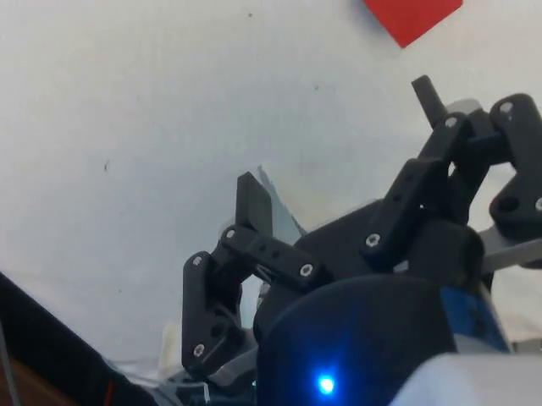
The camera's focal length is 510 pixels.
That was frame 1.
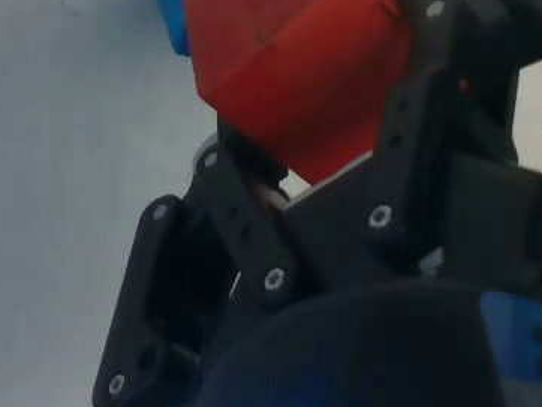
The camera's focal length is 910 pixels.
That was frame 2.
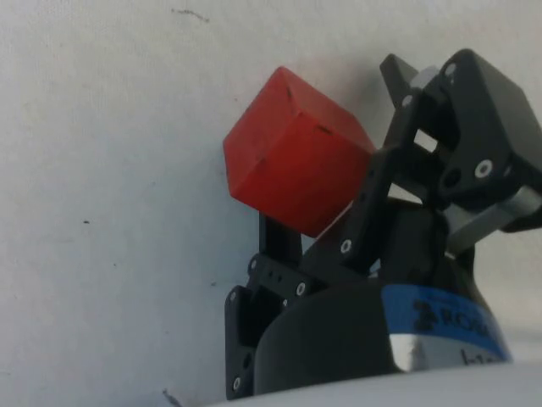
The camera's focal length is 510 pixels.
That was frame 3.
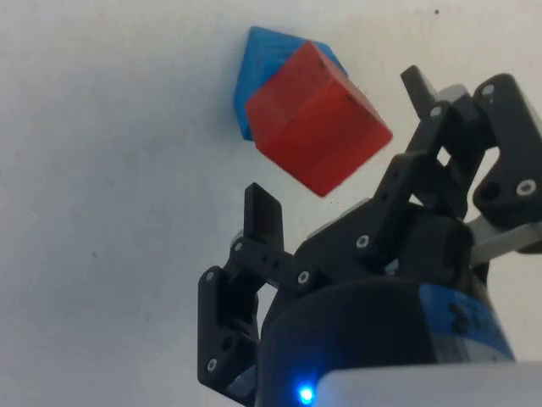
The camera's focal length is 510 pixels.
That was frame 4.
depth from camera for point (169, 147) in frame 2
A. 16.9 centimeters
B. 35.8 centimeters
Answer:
B
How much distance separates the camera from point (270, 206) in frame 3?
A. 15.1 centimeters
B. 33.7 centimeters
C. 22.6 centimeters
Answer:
C
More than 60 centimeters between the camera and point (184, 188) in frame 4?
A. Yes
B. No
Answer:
B
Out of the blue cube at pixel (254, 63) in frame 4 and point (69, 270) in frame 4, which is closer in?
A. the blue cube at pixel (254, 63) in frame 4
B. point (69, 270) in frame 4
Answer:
A
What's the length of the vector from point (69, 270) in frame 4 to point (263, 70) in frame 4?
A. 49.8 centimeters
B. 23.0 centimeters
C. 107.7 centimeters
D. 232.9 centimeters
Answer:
B
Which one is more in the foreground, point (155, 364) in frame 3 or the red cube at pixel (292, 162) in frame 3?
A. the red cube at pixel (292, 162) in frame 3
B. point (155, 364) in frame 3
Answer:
A
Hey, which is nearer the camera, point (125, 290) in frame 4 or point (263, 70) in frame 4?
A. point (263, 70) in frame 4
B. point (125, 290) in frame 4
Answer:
A
